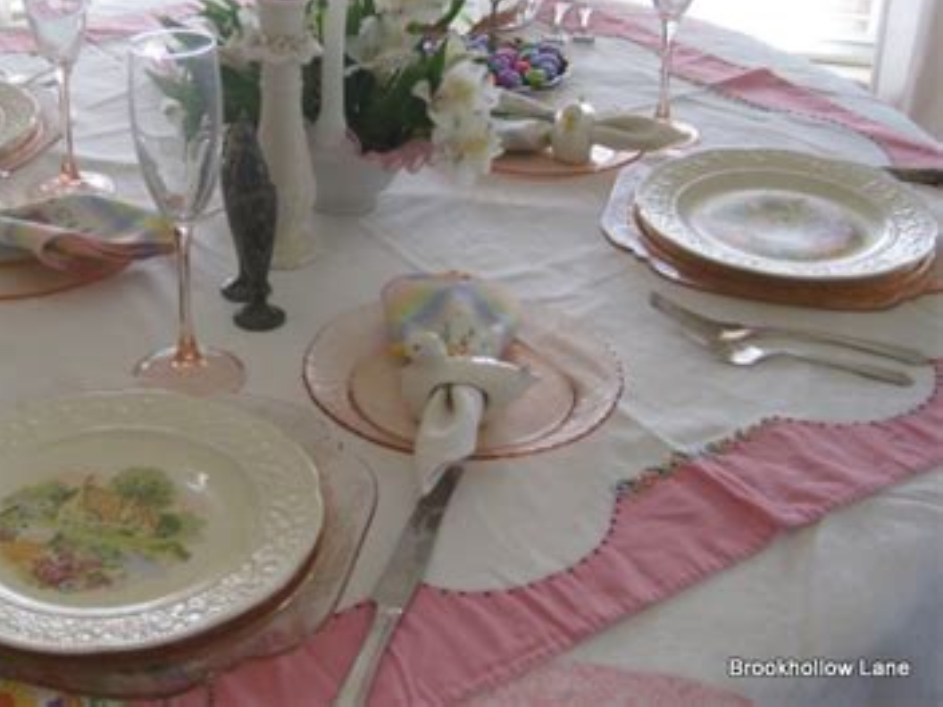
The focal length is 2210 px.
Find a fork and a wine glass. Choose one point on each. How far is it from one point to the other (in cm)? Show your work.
Fork: at (780, 333), depth ≈ 151.5 cm
Wine glass: at (180, 180), depth ≈ 141.3 cm
Gap in the image plane ≈ 41.8 cm
Depth gap = 151.5 - 141.3 = 10.2 cm
Total distance = √(gap in the image plane² + depth gap²) = √(41.8² + 10.2²) = 43.0 cm
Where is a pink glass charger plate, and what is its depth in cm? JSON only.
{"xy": [164, 660], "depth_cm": 121.9}
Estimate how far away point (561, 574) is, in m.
1.284
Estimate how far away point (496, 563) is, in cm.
129.2
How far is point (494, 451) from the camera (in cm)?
138.0
